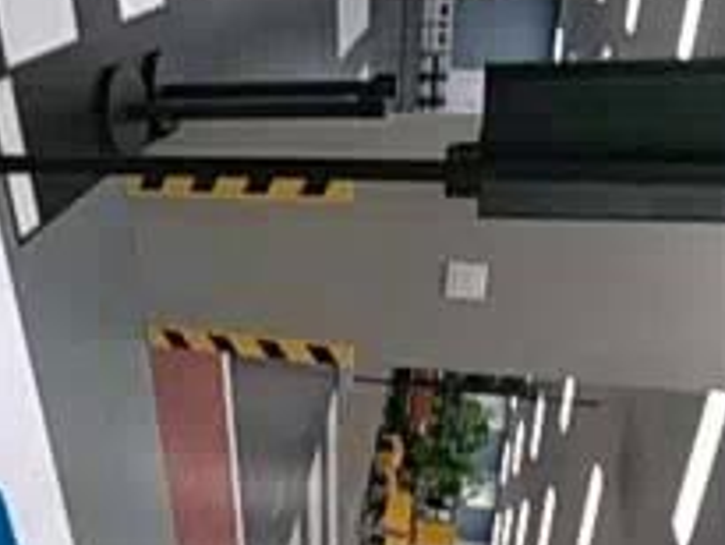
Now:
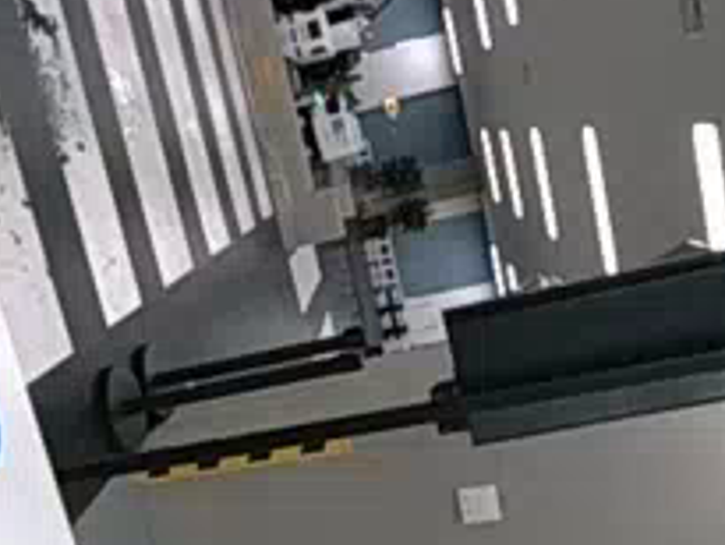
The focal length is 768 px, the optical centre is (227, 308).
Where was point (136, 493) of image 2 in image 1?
[124, 201]
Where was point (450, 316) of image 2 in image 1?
[498, 74]
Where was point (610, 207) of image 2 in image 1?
[704, 2]
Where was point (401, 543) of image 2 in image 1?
[379, 303]
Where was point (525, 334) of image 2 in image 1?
[573, 106]
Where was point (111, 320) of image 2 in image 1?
[126, 12]
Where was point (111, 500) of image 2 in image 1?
[96, 204]
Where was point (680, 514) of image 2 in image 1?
[663, 331]
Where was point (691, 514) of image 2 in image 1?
[674, 333]
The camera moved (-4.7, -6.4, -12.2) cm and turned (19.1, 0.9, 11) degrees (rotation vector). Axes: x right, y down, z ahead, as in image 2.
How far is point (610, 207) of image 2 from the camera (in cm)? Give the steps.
In image 1: (704, 2)
Lens distortion: small
With the camera's turn undone = (704, 2) rotated by (-19.1, -0.9, -11) degrees = (610, 198)
Parallax in y = 198 - 207 = -9 px, too small to triangulate
Estimated depth ~ 584.2 cm
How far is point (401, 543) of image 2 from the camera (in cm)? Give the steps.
In image 1: (379, 303)
Lens distortion: small
With the camera's turn undone = (379, 303) rotated by (-19.1, -0.9, -11) degrees = (395, 536)
Parallax in y = 536 - 543 = -7 px, too small to triangulate
Estimated depth ~ 261.4 cm
